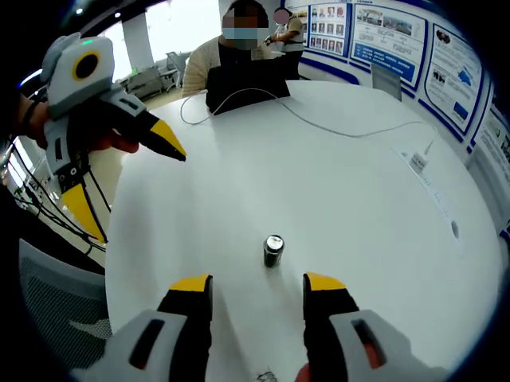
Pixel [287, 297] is zero inches above the tabletop.
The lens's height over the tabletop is seven inches.
